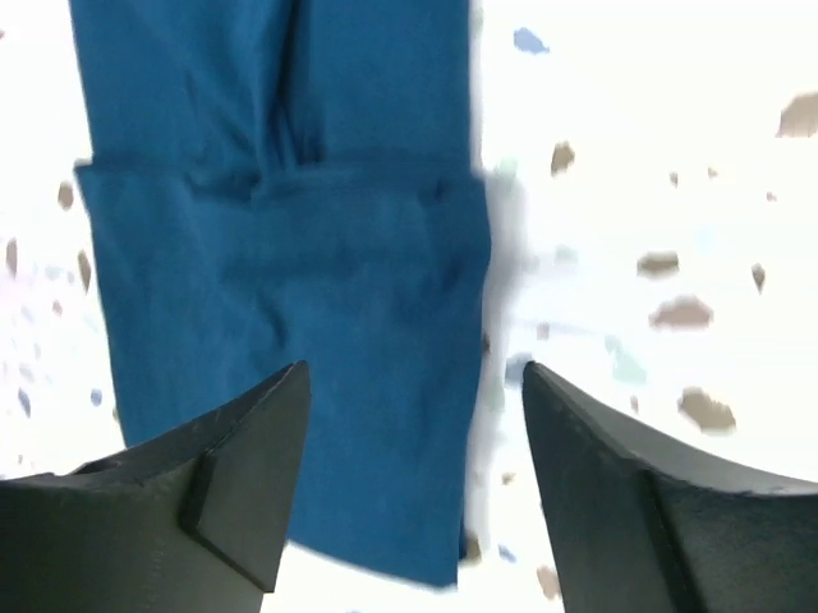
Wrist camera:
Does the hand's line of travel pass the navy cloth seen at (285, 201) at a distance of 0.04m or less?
No.

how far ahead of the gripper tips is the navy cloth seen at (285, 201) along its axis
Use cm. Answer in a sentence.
Counting only the direction the gripper points, the navy cloth seen at (285, 201) is ahead of the jaw tips by 9.4cm.

